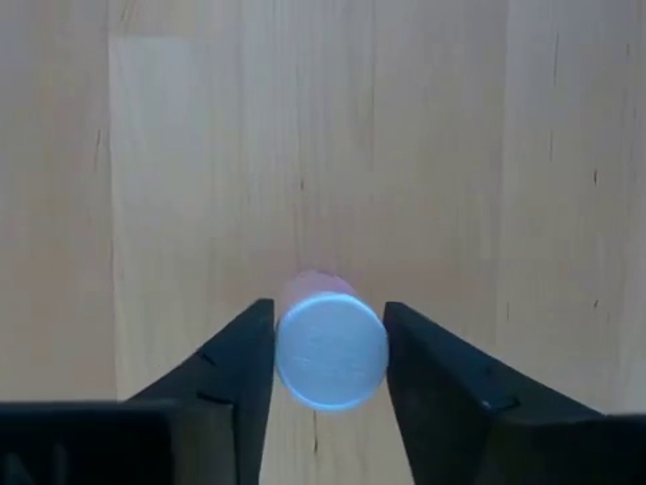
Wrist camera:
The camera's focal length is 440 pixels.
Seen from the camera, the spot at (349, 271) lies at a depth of 16 cm.
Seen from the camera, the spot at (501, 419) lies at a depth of 6 cm.
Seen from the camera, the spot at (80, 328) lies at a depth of 15 cm.
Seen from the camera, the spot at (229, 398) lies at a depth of 6 cm.
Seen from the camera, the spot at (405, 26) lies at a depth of 16 cm.
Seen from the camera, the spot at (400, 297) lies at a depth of 16 cm.
